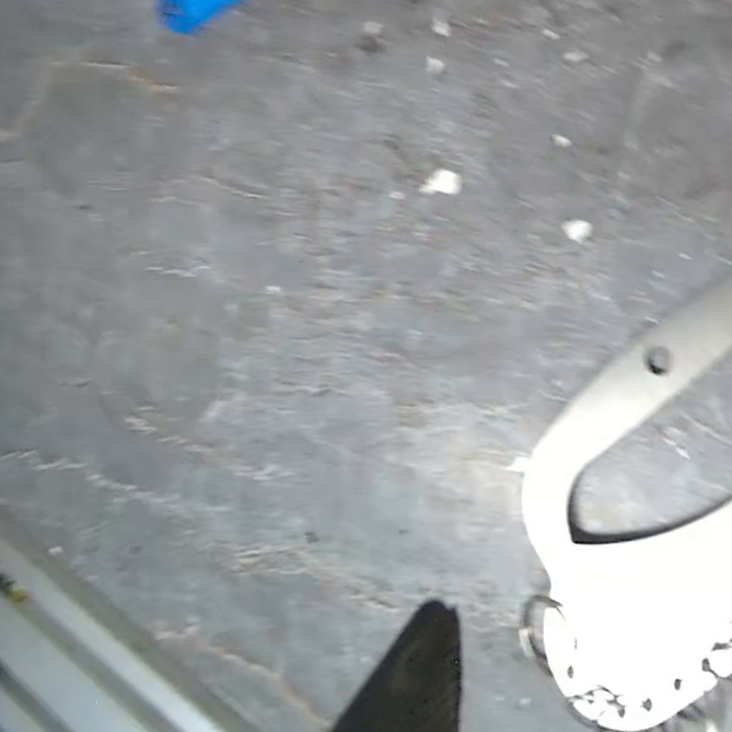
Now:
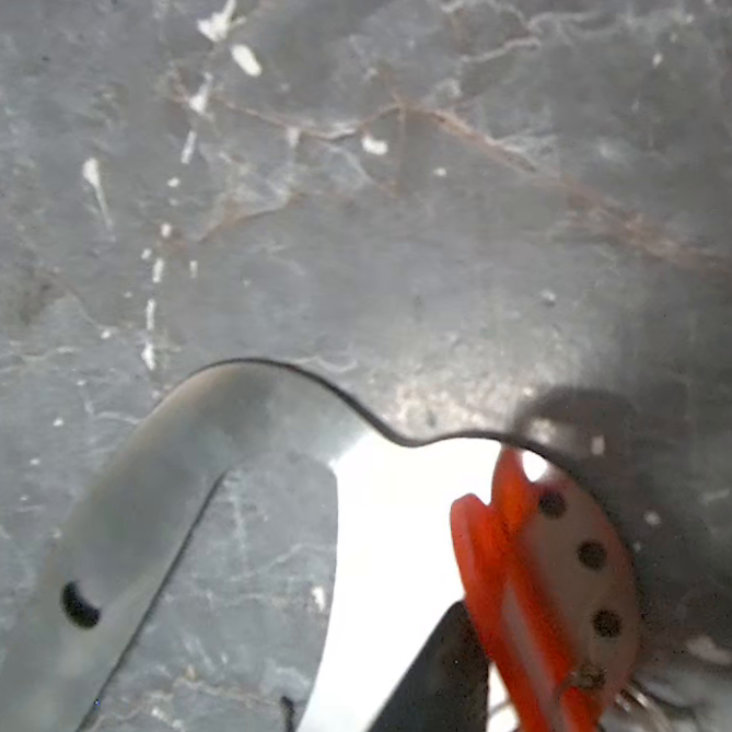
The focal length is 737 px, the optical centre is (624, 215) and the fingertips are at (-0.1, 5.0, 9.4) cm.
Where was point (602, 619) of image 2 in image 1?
out of view
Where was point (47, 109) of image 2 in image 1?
out of view
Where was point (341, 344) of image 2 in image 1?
out of view
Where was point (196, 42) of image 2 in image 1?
out of view
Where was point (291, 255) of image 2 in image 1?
out of view
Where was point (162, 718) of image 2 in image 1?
[672, 446]
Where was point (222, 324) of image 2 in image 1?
out of view
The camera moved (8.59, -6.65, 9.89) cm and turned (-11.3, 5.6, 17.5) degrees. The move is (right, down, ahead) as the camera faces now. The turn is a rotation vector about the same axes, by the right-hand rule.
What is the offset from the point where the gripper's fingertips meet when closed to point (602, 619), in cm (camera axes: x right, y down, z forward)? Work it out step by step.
Same point in image 1: out of view, so can't triangulate
Estimated depth ~ 10.4 cm
Right of the camera ~ -0.3 cm
Down from the camera ~ 5.3 cm
Offset = (right, down, depth) - fingertips = (-0.3, 5.3, 10.4) - (-0.1, 5.0, 9.4) = (-0.2, 0.3, 1.0) cm
Between the fingers? maybe
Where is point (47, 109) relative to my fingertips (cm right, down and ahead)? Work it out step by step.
Same point in image 1: out of view, so can't triangulate
Estimated depth ~ 10.9 cm
Right of the camera = (x - centre x) * depth / focal length = (47 - 624) * 10.9 / 737 = -8.5 cm
Down from the camera = (y - centre y) * depth / focal length = (109 - 215) * 10.9 / 737 = -1.6 cm
Offset = (right, down, depth) - fingertips = (-8.5, -1.6, 10.9) - (-0.1, 5.0, 9.4) = (-8.4, -6.6, 1.5) cm
Between the fingers? no
